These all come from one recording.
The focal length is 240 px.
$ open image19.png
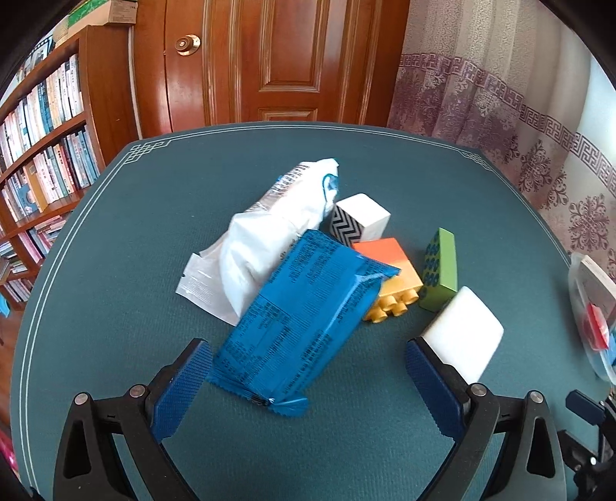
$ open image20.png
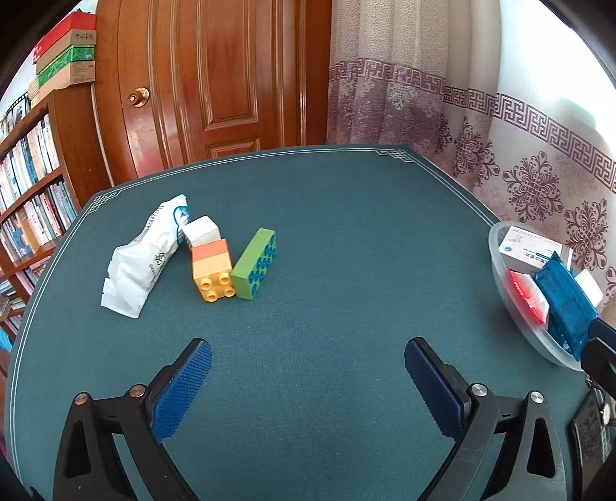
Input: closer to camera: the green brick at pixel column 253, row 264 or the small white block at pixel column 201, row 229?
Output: green brick
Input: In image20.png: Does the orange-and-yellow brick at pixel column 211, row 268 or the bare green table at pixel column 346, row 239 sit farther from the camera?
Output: bare green table
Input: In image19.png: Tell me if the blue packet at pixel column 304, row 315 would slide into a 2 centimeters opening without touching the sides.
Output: No
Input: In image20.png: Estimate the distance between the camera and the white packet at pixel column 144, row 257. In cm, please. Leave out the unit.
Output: 17.2
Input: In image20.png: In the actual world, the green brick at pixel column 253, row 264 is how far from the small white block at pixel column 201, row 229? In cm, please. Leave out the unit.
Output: 7.5
